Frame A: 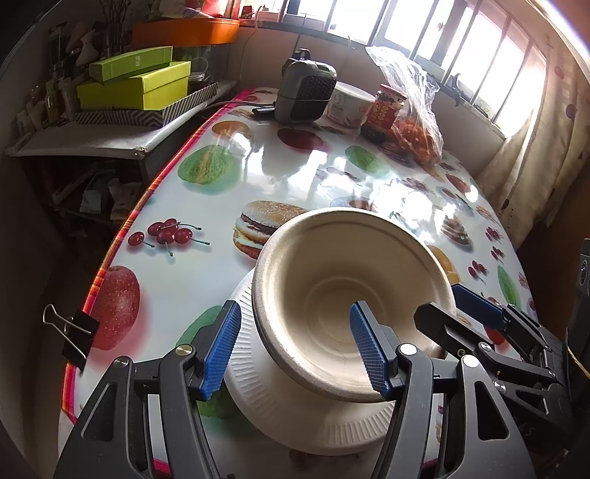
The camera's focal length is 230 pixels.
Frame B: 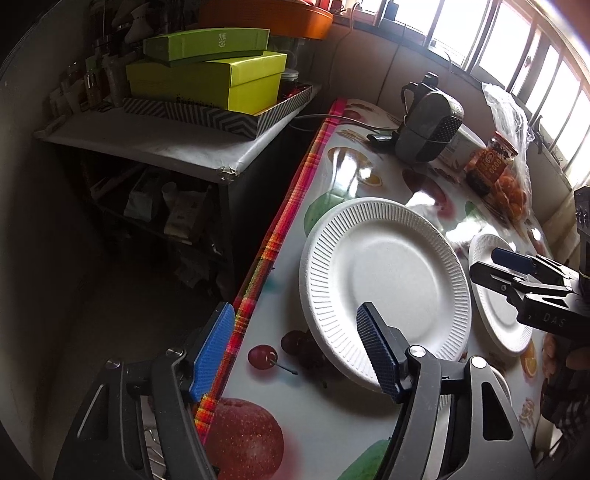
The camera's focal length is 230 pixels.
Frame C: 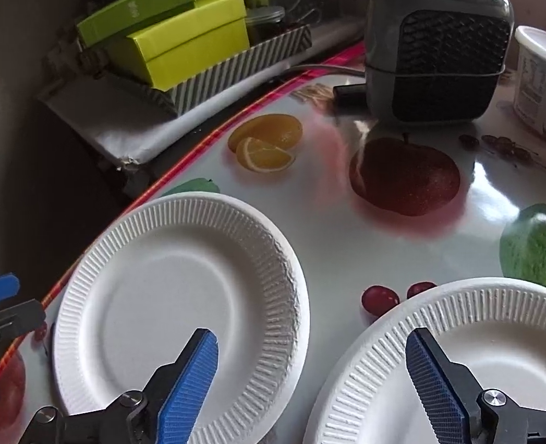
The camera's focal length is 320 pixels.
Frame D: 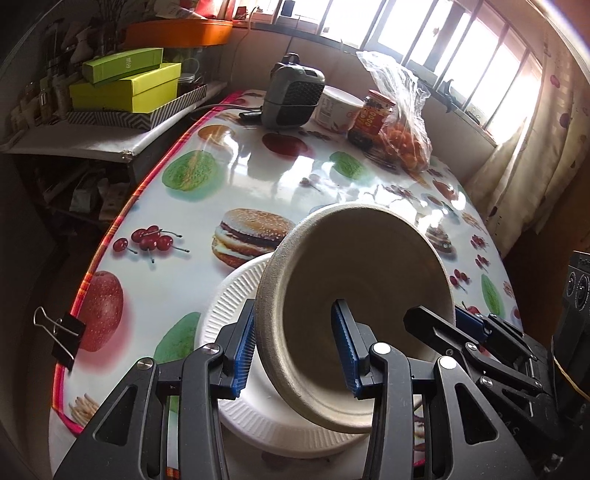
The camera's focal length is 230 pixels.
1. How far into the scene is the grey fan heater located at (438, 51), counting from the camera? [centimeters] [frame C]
17.6 centimetres
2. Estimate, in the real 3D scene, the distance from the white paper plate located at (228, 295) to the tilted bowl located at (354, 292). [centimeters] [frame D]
9.6 centimetres
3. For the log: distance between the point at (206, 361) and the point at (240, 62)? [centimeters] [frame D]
75.5 centimetres
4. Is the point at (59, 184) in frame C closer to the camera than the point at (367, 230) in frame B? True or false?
false
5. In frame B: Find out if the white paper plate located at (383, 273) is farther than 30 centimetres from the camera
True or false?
false
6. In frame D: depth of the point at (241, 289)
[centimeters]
17.8 centimetres
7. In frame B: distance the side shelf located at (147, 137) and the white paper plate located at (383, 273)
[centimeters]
35.4 centimetres
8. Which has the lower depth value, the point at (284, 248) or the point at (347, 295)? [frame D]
the point at (284, 248)
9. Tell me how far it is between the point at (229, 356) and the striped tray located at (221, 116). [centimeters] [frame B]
28.3 centimetres
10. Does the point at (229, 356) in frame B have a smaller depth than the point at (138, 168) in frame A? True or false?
true
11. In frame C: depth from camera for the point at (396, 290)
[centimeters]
16.3 centimetres
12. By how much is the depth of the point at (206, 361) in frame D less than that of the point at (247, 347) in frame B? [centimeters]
6.9 centimetres
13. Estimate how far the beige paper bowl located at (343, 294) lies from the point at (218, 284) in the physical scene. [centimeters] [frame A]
10.2 centimetres
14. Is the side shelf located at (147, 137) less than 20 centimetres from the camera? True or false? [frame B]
false
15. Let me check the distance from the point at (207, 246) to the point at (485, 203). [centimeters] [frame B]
59.7 centimetres
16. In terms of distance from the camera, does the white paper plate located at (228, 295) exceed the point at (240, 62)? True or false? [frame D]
false
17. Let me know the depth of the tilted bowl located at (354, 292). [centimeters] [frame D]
15.5 centimetres
